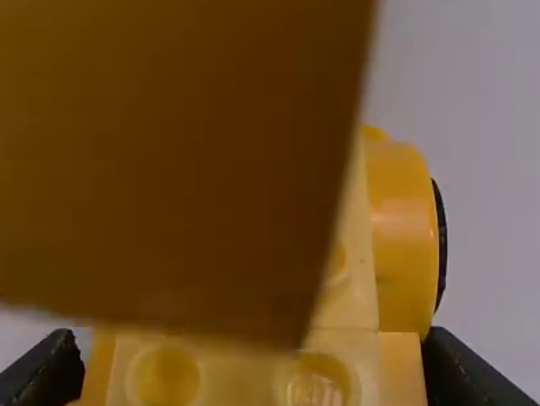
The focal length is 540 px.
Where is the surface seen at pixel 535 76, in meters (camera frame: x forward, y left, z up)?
(0.142, -0.069, 0.033)

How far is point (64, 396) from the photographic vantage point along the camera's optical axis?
8.5 cm

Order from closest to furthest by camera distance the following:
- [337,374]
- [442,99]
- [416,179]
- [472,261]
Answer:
[337,374] < [416,179] < [472,261] < [442,99]

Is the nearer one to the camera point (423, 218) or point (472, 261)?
point (423, 218)

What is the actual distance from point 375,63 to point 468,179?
0.130 feet

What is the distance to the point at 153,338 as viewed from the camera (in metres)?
0.07

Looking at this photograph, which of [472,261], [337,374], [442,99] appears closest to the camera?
[337,374]

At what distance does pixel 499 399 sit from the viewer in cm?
7.1

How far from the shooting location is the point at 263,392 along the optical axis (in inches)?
2.54

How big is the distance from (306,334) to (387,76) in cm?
9.1

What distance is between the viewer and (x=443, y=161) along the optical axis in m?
0.13

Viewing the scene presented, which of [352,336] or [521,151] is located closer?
[352,336]

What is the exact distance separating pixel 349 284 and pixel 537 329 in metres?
0.06

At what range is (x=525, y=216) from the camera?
12.1 cm

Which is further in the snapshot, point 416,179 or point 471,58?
point 471,58

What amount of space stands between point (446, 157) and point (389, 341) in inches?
2.41

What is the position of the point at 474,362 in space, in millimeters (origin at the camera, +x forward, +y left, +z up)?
(81, -29, -23)

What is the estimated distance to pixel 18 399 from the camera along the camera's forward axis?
69 millimetres

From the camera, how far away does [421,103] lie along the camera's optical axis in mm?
138

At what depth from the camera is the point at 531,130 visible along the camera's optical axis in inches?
5.25

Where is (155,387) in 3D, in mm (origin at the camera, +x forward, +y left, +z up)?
(65, 14, -22)

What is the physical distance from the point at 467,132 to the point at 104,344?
0.325ft
